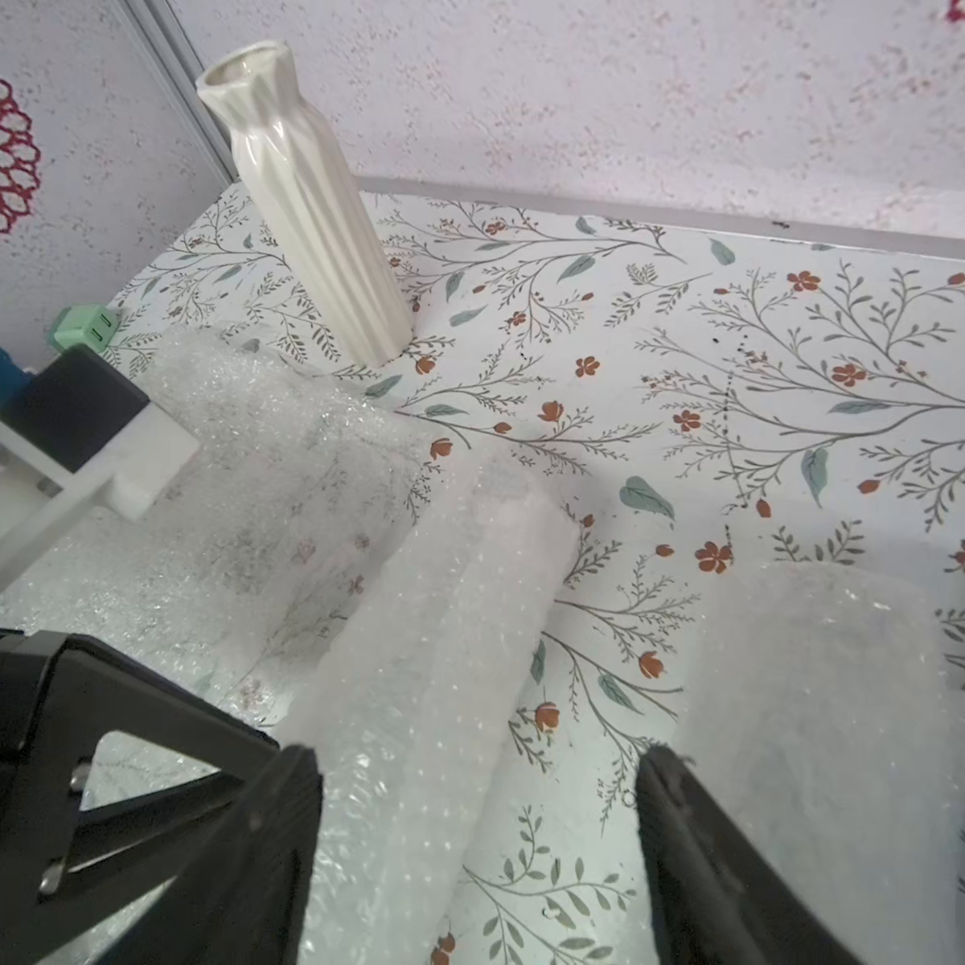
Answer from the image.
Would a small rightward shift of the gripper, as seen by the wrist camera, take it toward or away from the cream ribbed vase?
Away from

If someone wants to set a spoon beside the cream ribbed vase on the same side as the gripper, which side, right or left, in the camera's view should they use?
Right

